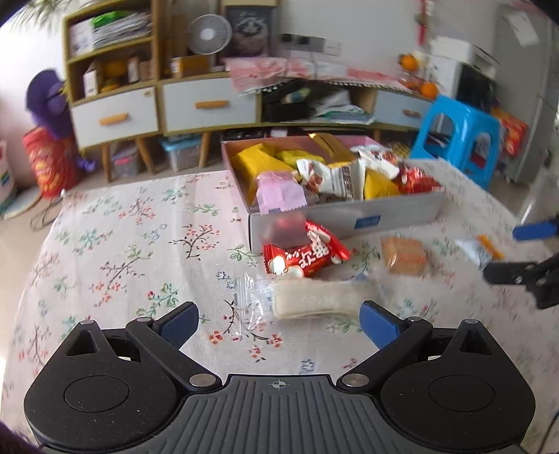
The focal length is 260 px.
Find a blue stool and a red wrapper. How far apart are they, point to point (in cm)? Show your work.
Blue stool: at (472, 125), depth ≈ 78.3 cm
Red wrapper: at (299, 262), depth ≈ 21.5 cm
Difference across the image ≈ 92.5 cm
Depth difference = 78.3 - 21.5 = 56.8 cm
Total distance = √(difference across the image² + depth difference²) = √(92.5² + 56.8²) = 108.5 cm
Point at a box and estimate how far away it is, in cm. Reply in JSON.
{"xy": [348, 219], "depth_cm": 25.3}
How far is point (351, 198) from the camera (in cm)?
26.7
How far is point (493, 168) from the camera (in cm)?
92.8
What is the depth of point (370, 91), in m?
1.012
